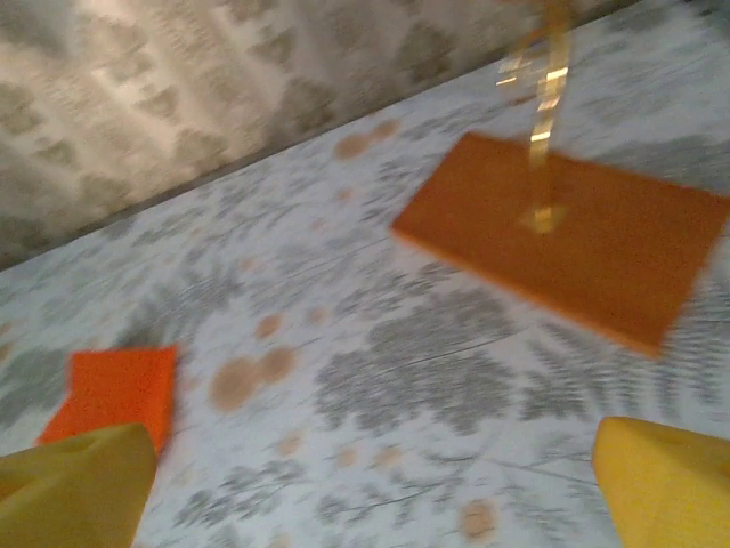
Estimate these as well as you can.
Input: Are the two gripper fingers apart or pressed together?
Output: Apart
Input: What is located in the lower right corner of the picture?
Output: It is a yellow finger that appears to belong to the gripper.
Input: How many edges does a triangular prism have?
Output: Nine edges
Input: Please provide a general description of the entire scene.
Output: A pale surface decorated with grey leaves and orange-brown spots holds a flat brown rectangular piece with a shiny gold strip rising from it, as well as a bright orange-red item on the left. A patterned beige fabric is visible behind the surface. Two yellow gripper fingers appear at the lower corners, and the image is somewhat blurred.
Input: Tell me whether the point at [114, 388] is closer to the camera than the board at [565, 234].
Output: no
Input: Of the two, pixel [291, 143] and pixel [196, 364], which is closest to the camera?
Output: pixel [196, 364]
